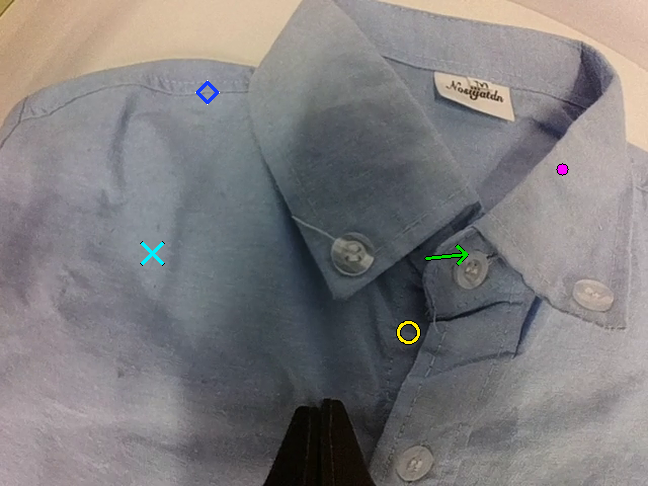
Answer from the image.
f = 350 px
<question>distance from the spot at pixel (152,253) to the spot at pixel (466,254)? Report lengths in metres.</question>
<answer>The distance from the spot at pixel (152,253) to the spot at pixel (466,254) is 0.097 m.</answer>
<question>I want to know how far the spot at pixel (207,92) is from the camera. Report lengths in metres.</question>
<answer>The depth of the spot at pixel (207,92) is 0.126 m.</answer>
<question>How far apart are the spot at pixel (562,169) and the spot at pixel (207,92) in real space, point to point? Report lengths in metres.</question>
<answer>A straight line from the spot at pixel (562,169) to the spot at pixel (207,92) would be 0.134 m long.</answer>
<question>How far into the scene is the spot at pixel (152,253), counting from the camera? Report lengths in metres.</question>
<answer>From the viewpoint of this photo, the spot at pixel (152,253) is 0.105 m away.</answer>
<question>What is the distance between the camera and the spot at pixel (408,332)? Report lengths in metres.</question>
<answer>Along the camera's viewing axis, the spot at pixel (408,332) is 0.096 m out.</answer>
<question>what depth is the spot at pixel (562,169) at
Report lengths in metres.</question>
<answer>The z-distance from the camera to the spot at pixel (562,169) is 0.094 m.</answer>
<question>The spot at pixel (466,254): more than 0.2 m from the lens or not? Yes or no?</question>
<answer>no</answer>
